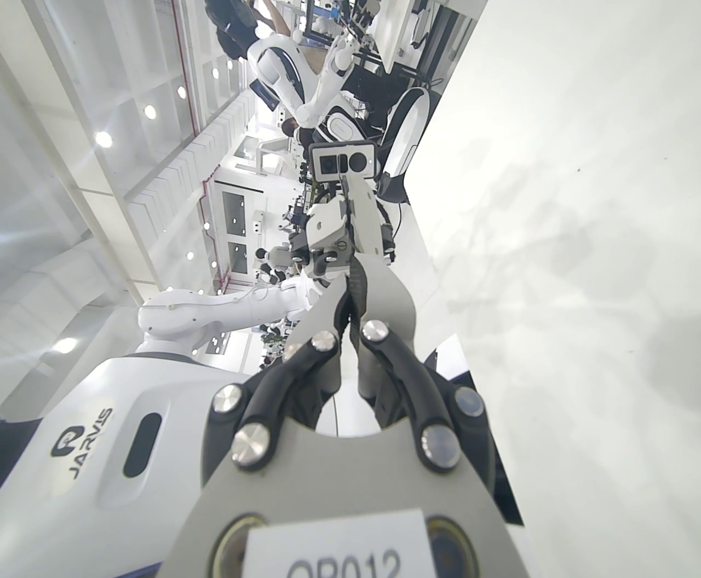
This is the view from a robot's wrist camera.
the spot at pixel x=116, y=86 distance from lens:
3.7 m.
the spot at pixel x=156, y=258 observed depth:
4.9 m.
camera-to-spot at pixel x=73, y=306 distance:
4.3 m.
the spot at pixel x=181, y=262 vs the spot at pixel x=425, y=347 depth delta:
4.0 m.
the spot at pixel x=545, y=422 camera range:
0.2 m.
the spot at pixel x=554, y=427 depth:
0.2 m.
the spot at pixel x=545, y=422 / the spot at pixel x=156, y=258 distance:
6.3 m.
